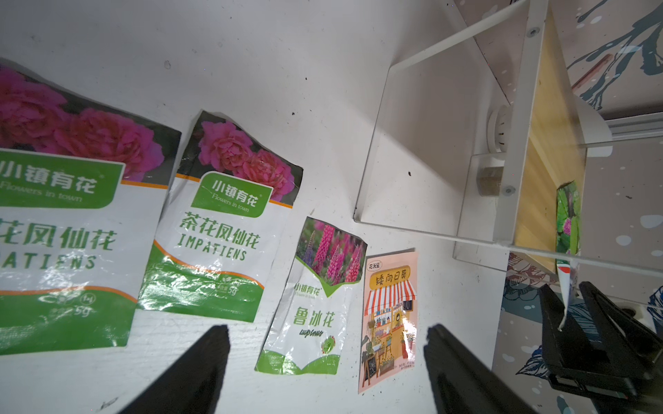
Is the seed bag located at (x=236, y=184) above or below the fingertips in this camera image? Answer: Above.
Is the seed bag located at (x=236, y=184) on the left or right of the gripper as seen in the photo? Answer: Left!
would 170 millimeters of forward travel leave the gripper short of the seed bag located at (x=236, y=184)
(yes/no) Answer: No.
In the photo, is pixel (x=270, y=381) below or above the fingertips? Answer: Below.
